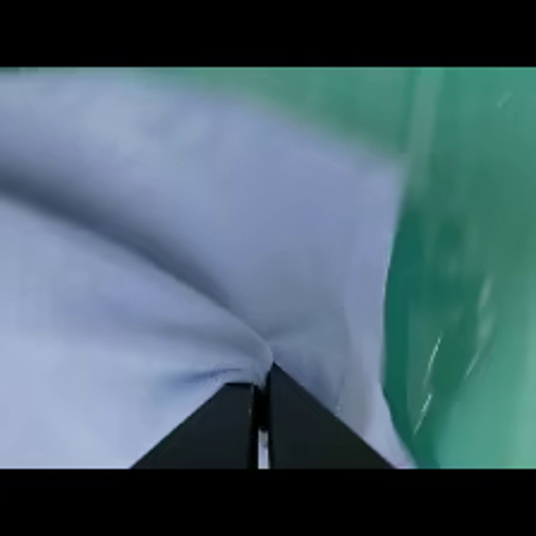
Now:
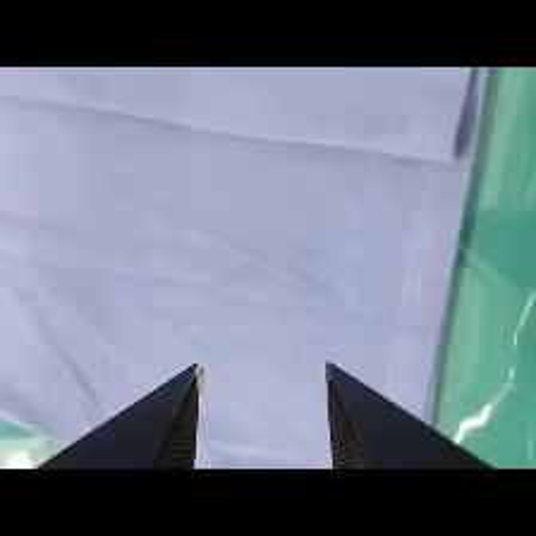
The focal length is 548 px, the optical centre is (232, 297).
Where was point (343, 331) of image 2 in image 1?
hidden
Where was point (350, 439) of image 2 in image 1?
on the gripper
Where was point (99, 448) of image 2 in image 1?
on the gripper
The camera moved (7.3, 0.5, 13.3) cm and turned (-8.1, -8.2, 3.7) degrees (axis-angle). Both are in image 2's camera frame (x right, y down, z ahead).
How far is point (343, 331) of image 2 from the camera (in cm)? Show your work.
In image 1: hidden, so can't triangulate
Estimated depth ≈ 29.7 cm
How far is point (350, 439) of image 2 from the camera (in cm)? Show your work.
In image 1: it moves with the camera, so can't triangulate
Estimated depth ≈ 13.6 cm
